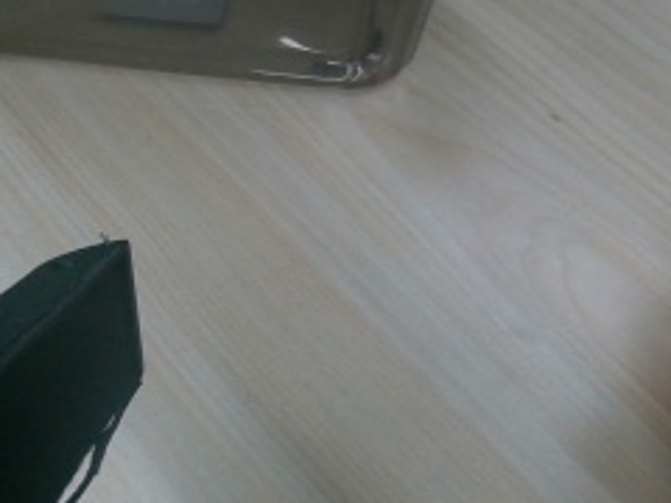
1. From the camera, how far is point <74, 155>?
21.1 cm.
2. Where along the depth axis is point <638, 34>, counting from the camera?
24.9 cm.
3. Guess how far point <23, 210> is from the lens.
20.2 cm.
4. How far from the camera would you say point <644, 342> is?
19.3 cm.
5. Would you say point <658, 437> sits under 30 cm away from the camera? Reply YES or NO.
YES.
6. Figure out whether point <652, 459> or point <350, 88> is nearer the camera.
Point <652, 459>.
